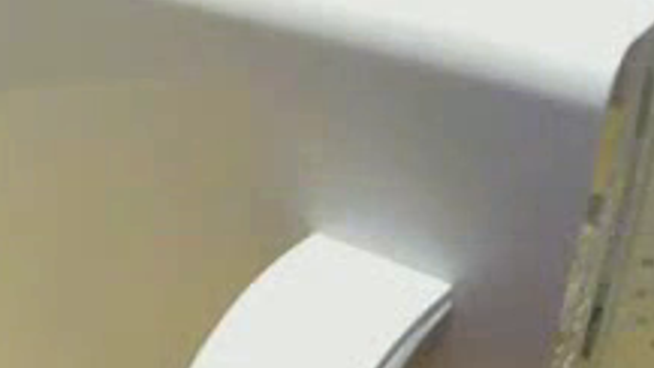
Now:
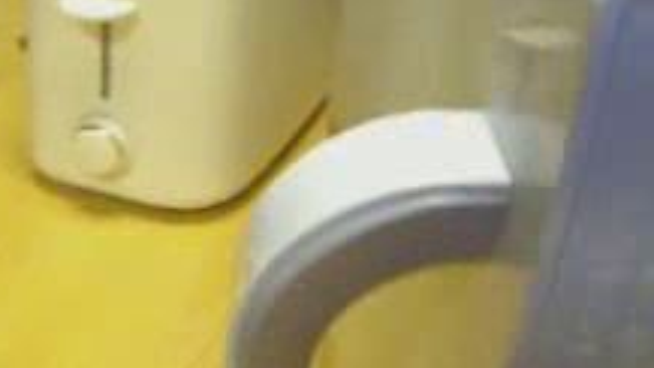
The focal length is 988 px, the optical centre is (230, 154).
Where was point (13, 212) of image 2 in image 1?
out of view
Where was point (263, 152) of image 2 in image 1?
out of view
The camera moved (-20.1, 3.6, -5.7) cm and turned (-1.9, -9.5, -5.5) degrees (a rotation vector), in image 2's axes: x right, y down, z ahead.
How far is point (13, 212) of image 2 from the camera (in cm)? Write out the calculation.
Match in image 1: out of view, so can't triangulate
Estimated depth ≈ 49.9 cm
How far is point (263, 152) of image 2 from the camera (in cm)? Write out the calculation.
Match in image 1: out of view, so can't triangulate
Estimated depth ≈ 50.5 cm
